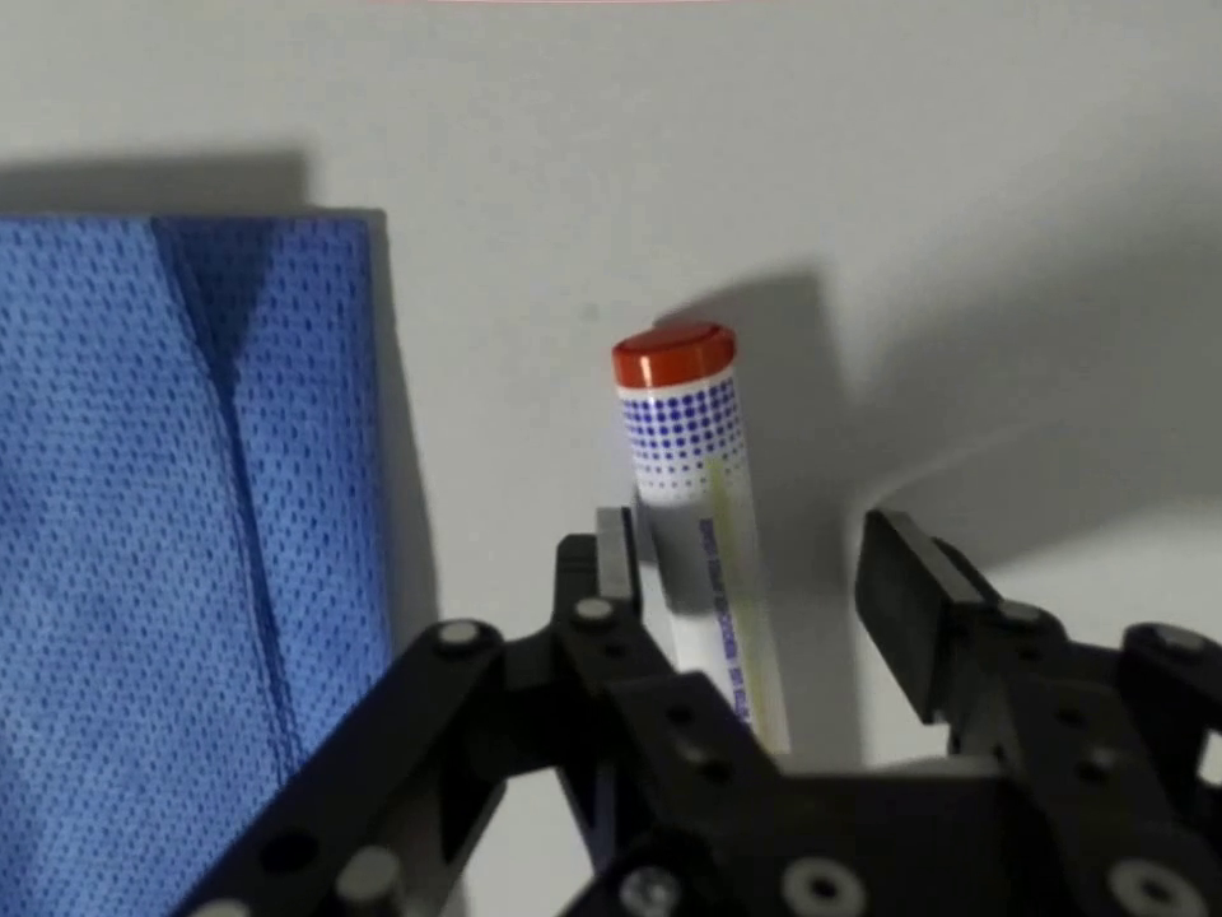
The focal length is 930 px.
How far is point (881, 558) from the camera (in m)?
0.160
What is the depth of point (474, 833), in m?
0.120
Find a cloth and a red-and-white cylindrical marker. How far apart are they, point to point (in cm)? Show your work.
Cloth: at (84, 517), depth: about 18.1 cm
Red-and-white cylindrical marker: at (672, 361), depth: about 15.0 cm
Difference in the image plane: about 11.5 cm
Depth difference = 18.1 - 15.0 = 3.1 cm
Distance = sqrt(difference in the image plane^2 + depth difference^2) = sqrt(11.5^2 + 3.1^2) = 11.9 cm
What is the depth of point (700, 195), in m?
0.161
